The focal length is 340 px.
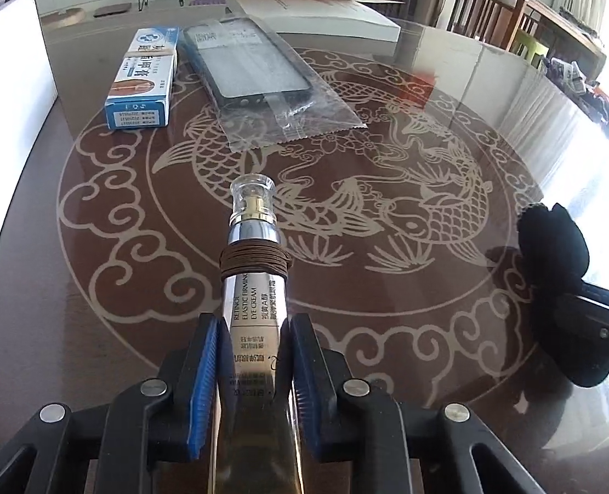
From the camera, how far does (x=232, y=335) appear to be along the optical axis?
106 millimetres

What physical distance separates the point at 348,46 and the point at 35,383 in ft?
1.345

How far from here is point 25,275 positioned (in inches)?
4.80

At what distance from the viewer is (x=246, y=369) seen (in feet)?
0.328

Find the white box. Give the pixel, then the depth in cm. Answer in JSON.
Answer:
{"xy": [314, 15], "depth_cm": 32.9}

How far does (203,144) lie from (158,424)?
17.0cm

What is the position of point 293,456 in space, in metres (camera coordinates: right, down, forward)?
(-0.001, 0.063, 0.088)

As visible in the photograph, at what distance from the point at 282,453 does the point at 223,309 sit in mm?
54

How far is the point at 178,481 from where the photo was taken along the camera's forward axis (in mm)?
93

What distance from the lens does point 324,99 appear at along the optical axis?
23.2cm

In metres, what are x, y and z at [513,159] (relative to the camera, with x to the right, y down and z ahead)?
(0.200, -0.078, 0.265)

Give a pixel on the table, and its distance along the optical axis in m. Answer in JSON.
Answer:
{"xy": [451, 89], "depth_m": 0.324}

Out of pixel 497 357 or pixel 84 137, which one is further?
pixel 84 137

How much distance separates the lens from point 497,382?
0.140 metres

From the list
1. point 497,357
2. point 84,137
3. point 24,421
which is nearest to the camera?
point 24,421

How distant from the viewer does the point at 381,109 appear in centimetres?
25.8

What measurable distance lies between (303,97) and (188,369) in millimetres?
206

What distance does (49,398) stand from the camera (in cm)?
9.6

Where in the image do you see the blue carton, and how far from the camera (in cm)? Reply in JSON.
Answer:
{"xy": [144, 78], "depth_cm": 19.1}
